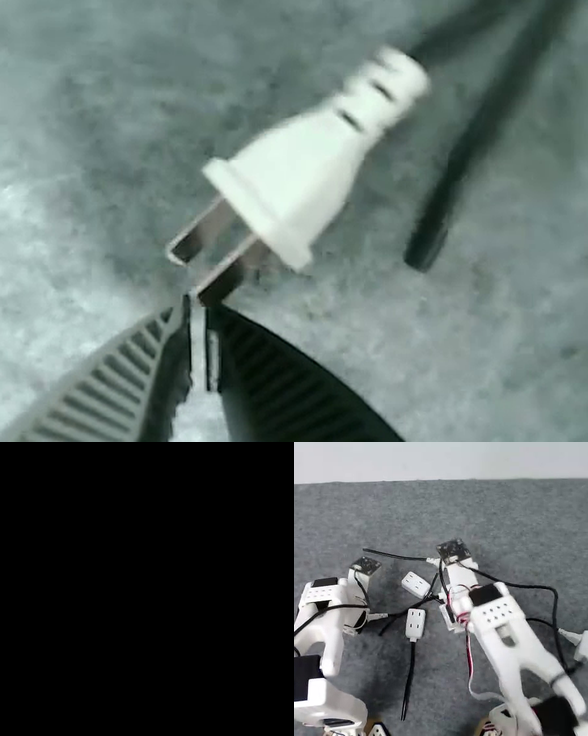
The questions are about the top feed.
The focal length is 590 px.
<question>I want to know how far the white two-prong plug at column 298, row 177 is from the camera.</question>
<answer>Its depth is about 0.10 m.</answer>
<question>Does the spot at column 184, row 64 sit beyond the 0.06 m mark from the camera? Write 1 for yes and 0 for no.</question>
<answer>1</answer>
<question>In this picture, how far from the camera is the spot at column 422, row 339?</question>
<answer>Around 0.13 m.</answer>
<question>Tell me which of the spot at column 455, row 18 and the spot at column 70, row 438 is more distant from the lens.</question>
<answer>Farther: the spot at column 455, row 18</answer>
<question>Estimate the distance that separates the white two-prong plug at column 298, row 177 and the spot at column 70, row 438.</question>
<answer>My estimate is 0.05 m.</answer>
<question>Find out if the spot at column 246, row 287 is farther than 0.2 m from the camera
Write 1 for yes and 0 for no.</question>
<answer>0</answer>
